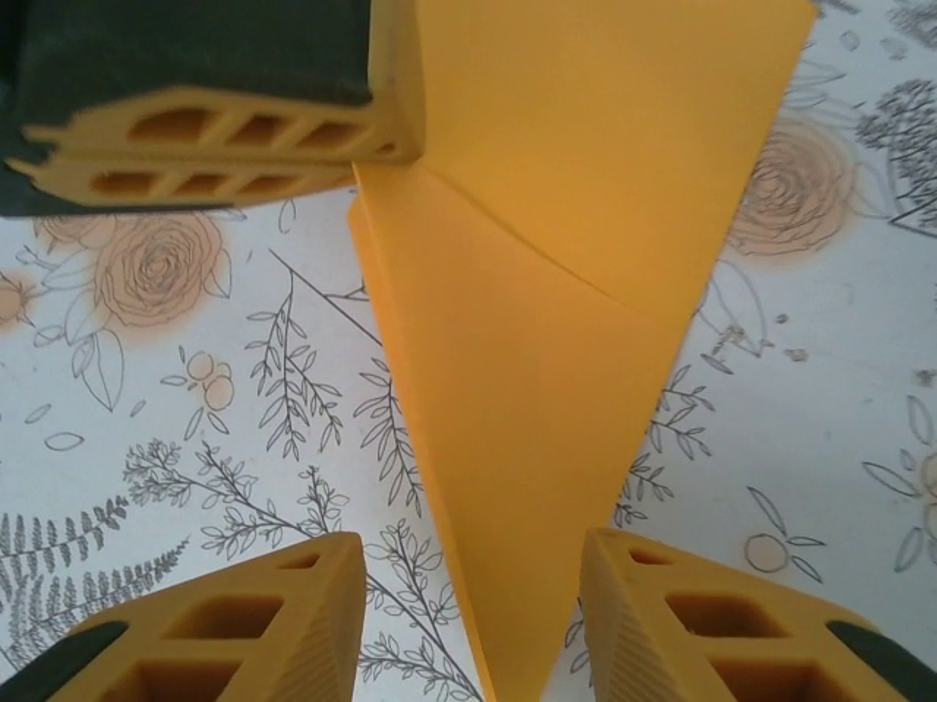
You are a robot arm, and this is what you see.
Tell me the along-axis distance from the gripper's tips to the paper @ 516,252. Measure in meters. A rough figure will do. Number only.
0.06

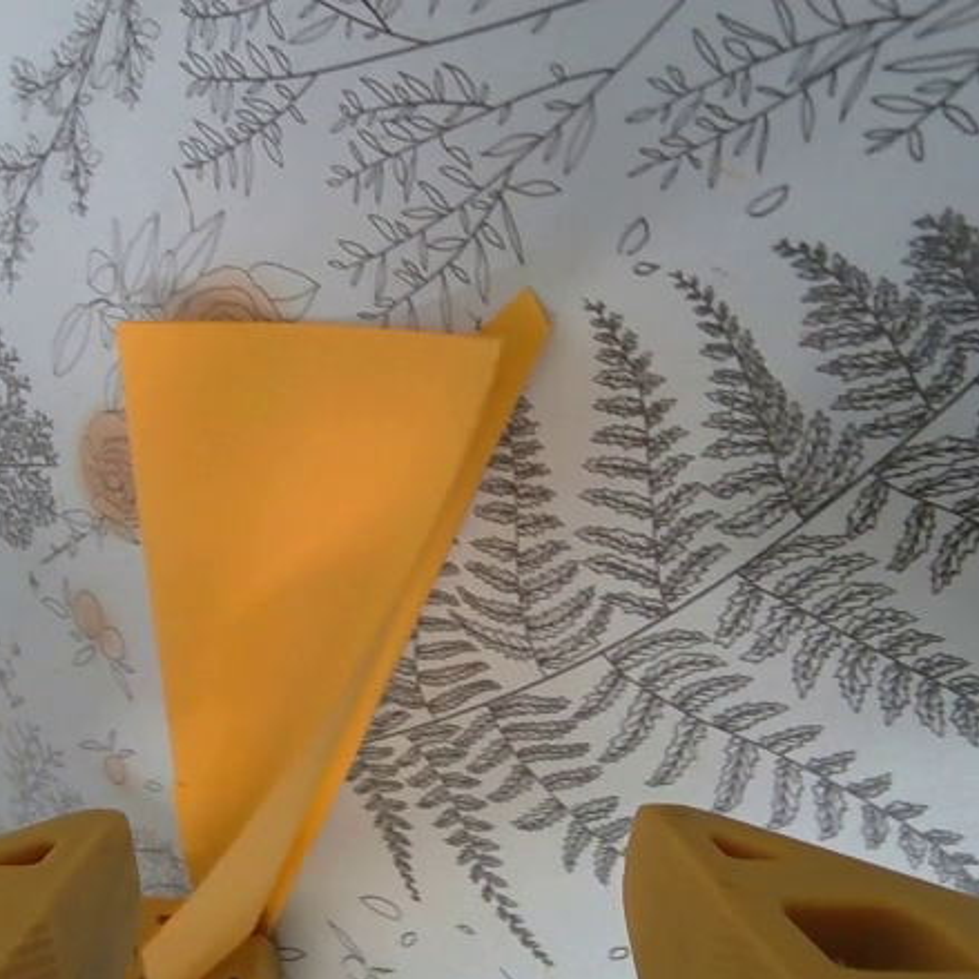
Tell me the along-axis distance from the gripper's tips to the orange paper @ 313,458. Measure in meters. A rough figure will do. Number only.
0.08

